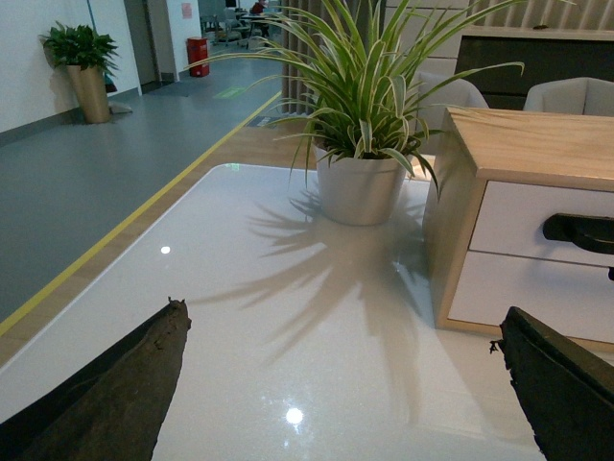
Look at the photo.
State the distance between the gripper fingertips and the handle at [589, 232]. Tell me briefly. The handle at [589, 232] is located 34.9 centimeters from the end effector's fingertips.
